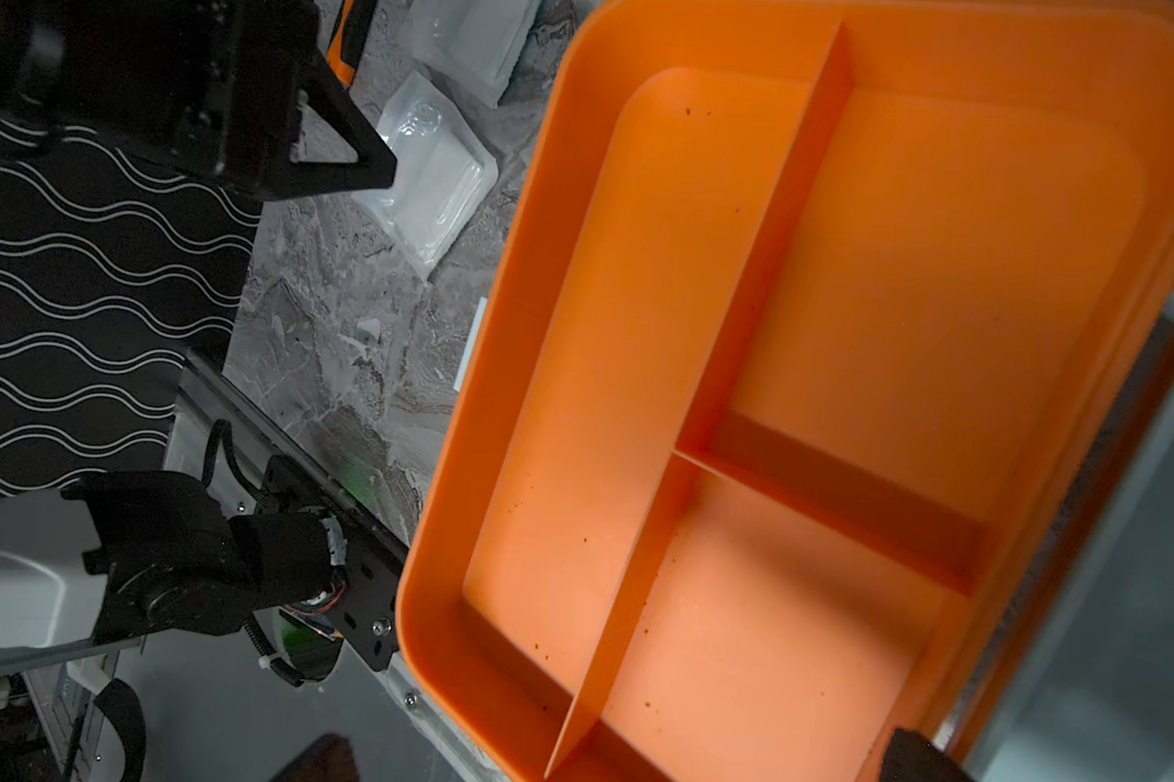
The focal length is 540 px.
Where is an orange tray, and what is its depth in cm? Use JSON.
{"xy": [866, 212], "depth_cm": 14.2}
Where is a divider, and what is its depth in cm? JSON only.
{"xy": [834, 78], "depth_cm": 13.7}
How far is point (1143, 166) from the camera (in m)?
0.11
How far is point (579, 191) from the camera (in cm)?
18.4
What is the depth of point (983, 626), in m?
0.11
